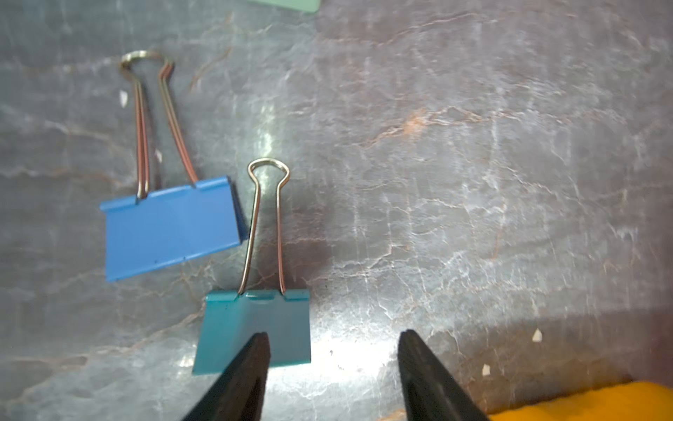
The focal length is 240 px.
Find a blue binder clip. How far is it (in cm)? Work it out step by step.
Pixel: (167, 227)
Opposite edges: (155, 51), (174, 264)
Size in pixels = sqrt((174 - 155)**2 + (264 - 51)**2) = 214 px
Real size ~ 9.8 cm
Distance = focal length * real size / size in pixels = 240 * 9.8 / 214 = 11.0 cm
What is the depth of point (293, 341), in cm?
11.3
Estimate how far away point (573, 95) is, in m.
0.181
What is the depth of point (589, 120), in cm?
18.4
